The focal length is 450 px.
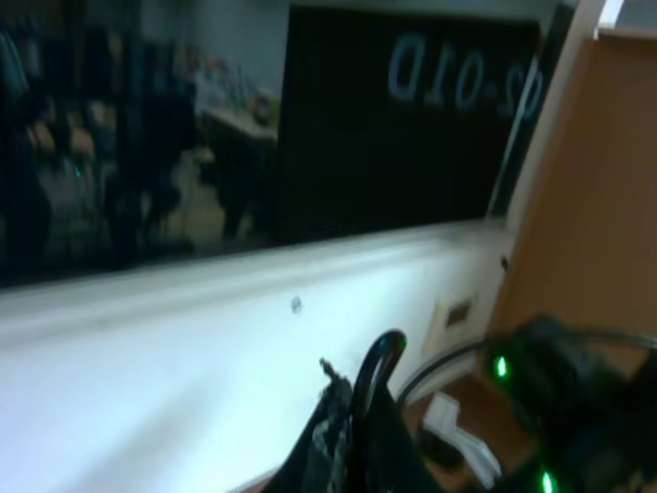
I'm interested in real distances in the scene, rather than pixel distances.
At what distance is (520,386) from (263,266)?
36.1 centimetres

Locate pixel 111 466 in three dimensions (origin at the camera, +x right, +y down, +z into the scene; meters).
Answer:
(-0.256, 0.262, 0.548)

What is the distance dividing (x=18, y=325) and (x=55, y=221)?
103 millimetres

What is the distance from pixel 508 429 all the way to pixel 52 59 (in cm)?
98.9

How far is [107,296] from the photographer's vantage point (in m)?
0.470

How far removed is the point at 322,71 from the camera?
0.559m

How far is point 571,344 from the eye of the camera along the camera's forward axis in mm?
312

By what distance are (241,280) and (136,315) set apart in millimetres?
126

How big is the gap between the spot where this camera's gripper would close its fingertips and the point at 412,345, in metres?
0.803

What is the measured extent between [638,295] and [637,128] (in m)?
0.305

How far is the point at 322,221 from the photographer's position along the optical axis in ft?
2.169

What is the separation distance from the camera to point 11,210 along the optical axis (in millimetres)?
433

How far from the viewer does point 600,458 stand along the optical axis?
0.885 feet

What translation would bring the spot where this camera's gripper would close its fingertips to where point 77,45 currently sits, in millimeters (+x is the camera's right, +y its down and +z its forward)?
(-228, -211, 315)

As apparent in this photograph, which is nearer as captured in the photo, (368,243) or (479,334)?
(368,243)

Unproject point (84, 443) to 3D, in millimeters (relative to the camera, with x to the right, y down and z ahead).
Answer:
(-268, 217, 511)

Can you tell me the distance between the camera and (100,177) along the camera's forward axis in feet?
1.524

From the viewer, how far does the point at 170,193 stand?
51.3 cm

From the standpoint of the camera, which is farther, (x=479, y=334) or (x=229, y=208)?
(x=479, y=334)

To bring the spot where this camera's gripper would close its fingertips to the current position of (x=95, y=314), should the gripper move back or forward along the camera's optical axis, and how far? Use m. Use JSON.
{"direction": "forward", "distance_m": 0.363}

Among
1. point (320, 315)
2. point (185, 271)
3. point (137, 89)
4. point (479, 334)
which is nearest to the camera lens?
point (137, 89)

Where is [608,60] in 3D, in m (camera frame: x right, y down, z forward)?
(0.516, -0.342, 0.771)

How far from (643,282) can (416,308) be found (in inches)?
16.57

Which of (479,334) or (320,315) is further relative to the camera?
(479,334)

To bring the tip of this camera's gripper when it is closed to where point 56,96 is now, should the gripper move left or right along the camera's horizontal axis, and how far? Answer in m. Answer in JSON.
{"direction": "left", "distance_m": 0.249}

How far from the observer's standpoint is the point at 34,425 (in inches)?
18.38

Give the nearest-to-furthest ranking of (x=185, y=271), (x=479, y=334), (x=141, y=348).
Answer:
(x=141, y=348) < (x=185, y=271) < (x=479, y=334)
